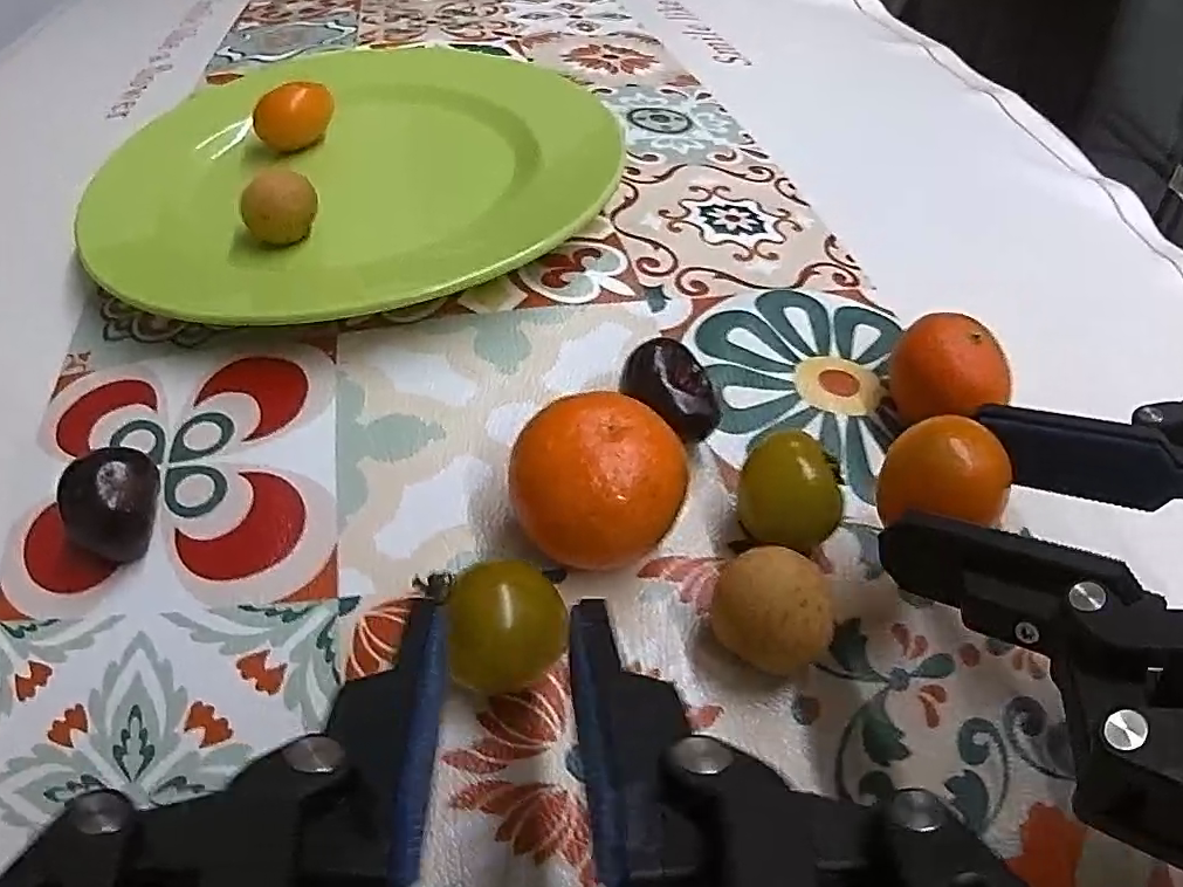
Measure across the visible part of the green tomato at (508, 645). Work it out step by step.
True size ~ 2.6 cm
Opposite edges: (504, 560), (511, 693)
Size in the image = sqrt((511 - 504)**2 + (693 - 560)**2) = 133 px
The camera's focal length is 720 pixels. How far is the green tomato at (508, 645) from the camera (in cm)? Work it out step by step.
Depth = focal length * true size / size in the image = 720 * 2.6 / 133 = 14.1 cm
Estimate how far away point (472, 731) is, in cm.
14.0
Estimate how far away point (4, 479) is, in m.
0.18
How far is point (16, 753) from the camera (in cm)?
12.9
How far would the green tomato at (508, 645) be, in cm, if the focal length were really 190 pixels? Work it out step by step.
Depth = focal length * true size / size in the image = 190 * 2.6 / 133 = 3.7 cm
